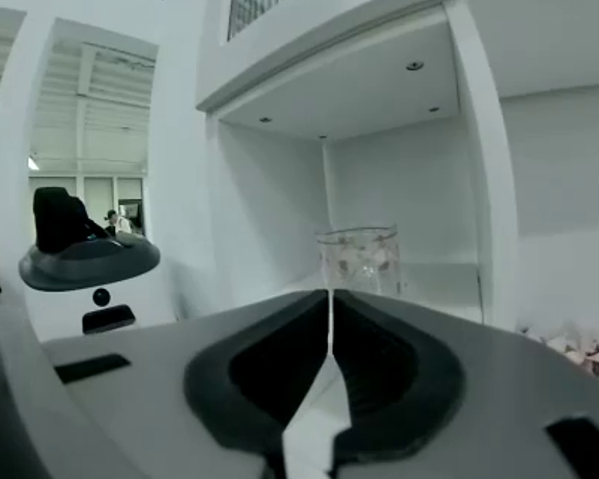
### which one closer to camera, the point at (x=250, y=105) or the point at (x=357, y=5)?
The point at (x=357, y=5).

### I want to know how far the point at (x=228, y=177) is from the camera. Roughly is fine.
0.27 m.

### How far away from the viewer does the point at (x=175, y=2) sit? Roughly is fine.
0.95 m.

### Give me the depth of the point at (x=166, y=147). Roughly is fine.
1.02 m.

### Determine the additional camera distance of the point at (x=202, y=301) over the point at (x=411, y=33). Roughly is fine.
0.85 m.

